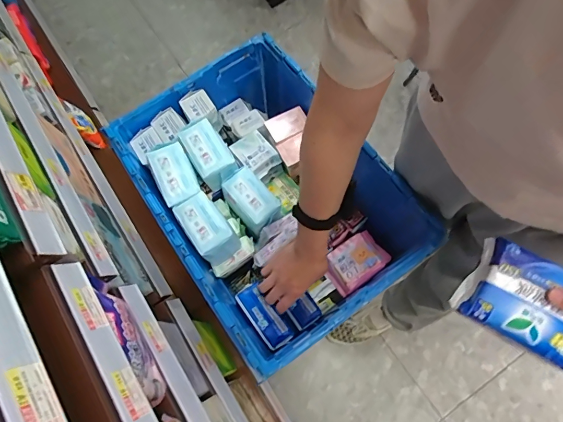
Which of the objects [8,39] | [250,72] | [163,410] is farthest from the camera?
[8,39]

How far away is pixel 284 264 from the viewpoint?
69.4 centimetres

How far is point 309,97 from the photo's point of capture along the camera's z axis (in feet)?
2.815

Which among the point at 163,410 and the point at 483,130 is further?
the point at 163,410

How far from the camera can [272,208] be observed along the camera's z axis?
2.547ft

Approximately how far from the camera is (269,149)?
0.861 m

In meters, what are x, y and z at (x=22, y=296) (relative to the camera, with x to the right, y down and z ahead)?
(-0.337, 0.111, 0.516)

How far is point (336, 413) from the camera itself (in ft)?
4.295

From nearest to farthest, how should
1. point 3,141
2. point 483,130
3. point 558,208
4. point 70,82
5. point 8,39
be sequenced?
point 483,130, point 558,208, point 3,141, point 8,39, point 70,82

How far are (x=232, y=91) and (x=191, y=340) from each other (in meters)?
0.603

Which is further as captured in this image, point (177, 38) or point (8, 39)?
point (177, 38)

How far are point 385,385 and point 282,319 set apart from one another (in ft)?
2.587

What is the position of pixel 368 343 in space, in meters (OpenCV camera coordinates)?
(0.302, 0.462, 1.375)

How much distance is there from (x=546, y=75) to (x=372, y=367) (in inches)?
49.17

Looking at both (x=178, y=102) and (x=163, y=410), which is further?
(x=178, y=102)

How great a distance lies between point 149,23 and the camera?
5.362 feet

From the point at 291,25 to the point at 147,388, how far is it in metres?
1.648

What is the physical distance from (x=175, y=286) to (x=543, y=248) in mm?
948

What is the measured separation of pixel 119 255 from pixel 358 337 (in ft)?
2.633

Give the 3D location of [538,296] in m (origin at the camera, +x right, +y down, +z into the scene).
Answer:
(0.277, 0.092, 0.427)

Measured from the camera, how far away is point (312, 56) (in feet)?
5.543

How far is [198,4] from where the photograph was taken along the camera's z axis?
1.646 metres

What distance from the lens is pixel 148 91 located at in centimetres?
187.6
